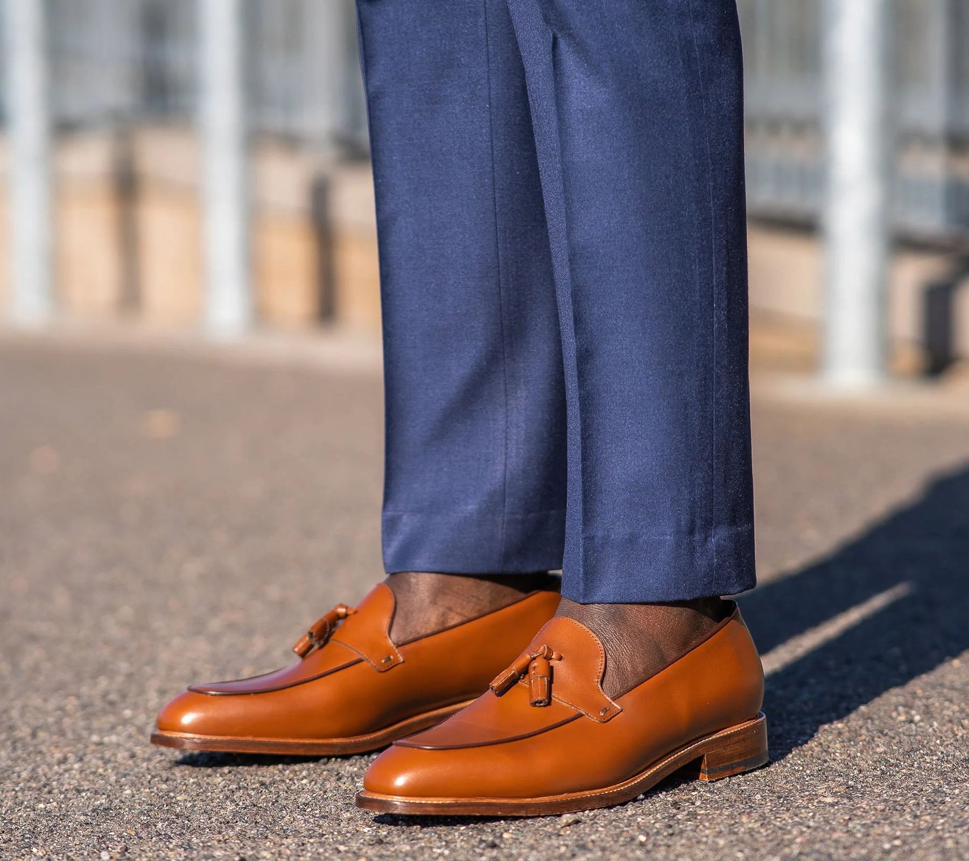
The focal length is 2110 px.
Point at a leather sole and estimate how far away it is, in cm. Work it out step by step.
Location: (685, 761)
Edge pixels: (357, 805), (766, 749)
Size in the image = √((766 − 357)² + (805 − 749)²) = 413 px
Real size ≈ 25.6 cm
Distance = focal length × real size ÷ size in the image = 2110 × 25.6 ÷ 413 = 130.8 cm
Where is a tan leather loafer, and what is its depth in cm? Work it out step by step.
Location: (355, 682)
Edge pixels: (151, 740), (552, 612)
Size in the image = √((552 − 151)² + (740 − 612)²) = 421 px
Real size ≈ 28.0 cm
Distance = focal length × real size ÷ size in the image = 2110 × 28.0 ÷ 421 = 140.3 cm
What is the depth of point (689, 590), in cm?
130.6
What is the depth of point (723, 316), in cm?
131.3
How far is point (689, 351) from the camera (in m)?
1.30
